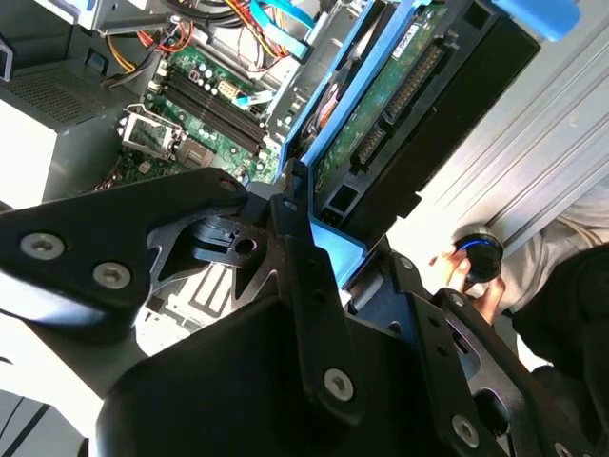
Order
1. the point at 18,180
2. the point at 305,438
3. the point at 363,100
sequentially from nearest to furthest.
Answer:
the point at 305,438 < the point at 363,100 < the point at 18,180

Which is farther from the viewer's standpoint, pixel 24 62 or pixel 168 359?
pixel 24 62

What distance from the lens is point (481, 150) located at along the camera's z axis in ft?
1.48

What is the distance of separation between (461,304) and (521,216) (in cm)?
43.6

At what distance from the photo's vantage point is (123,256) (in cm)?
7.2

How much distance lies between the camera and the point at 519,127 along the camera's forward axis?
1.413ft

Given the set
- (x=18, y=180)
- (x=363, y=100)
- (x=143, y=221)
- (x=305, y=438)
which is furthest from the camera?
(x=18, y=180)

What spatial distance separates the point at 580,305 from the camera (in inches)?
27.07

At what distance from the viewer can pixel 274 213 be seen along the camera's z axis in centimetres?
11.1

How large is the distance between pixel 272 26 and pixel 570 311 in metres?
0.76

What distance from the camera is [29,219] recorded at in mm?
69

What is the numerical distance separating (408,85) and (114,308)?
95 mm

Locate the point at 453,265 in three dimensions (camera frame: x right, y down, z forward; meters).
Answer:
(0.192, 0.049, 0.479)

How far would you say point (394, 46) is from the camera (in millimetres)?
125

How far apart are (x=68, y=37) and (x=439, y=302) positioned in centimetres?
51.7

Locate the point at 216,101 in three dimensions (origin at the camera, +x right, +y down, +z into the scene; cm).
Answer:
(-10.2, -14.7, 44.1)

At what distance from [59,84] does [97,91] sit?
0.04 m

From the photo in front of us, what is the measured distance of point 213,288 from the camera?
1.711 ft

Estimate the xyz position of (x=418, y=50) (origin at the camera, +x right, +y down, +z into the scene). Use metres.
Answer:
(0.033, -0.050, 0.106)

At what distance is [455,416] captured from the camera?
2.83 inches

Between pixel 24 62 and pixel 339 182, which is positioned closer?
pixel 339 182

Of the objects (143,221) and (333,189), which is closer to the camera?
(143,221)

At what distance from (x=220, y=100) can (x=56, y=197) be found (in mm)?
214
